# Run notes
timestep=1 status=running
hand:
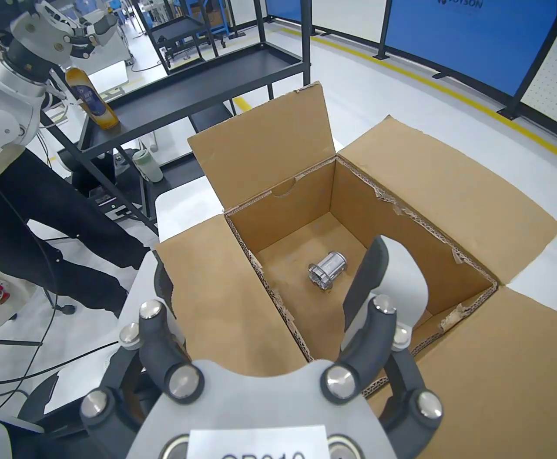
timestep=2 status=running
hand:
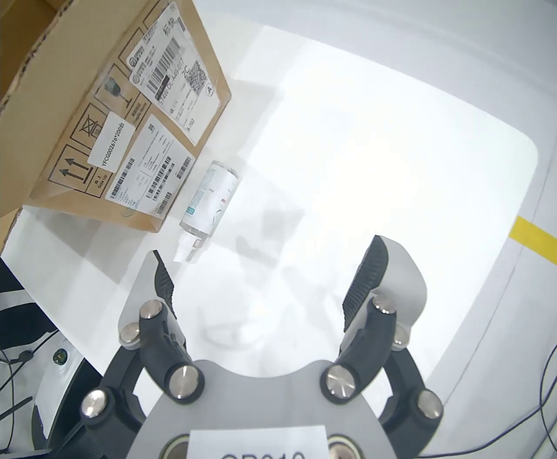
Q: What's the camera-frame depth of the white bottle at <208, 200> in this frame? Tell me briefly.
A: The depth is 26.7 centimetres.
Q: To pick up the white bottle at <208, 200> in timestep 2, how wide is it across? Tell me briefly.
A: About 4.2 centimetres across.
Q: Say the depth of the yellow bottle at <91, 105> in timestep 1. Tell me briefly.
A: Around 60.0 centimetres.
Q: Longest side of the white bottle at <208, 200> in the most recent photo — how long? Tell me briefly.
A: I'd guess 14.5 centimetres.
